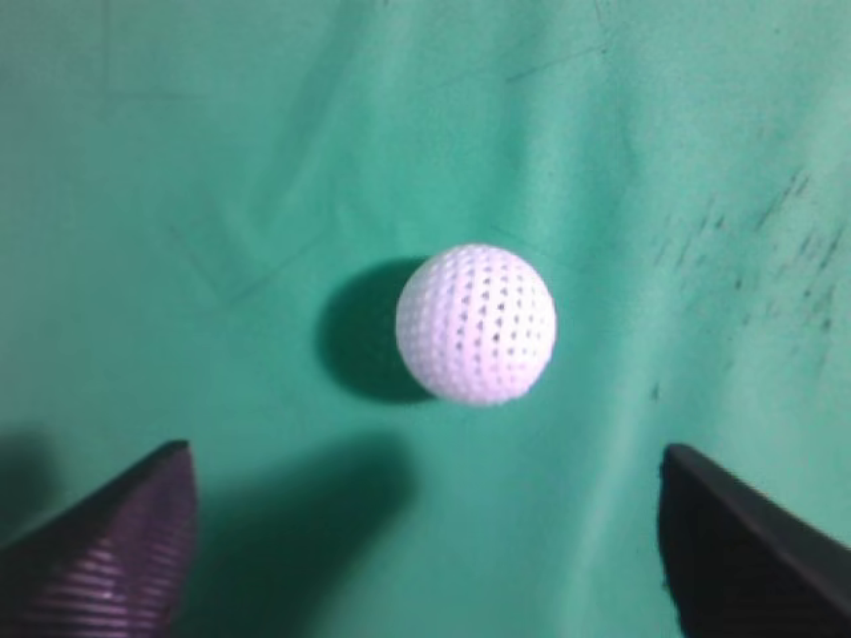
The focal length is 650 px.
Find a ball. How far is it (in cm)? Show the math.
Position in the image: (476, 324)
Edges: (396, 324), (556, 324)
Size in the image = 556 − 396 = 160 px
Actual size ≈ 3.8 cm
Distance = focal length × actual size ÷ size in the image = 650 × 3.8 ÷ 160 = 15.4 cm
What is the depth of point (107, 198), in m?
0.19
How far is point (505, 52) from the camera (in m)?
0.19
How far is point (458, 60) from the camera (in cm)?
19.1
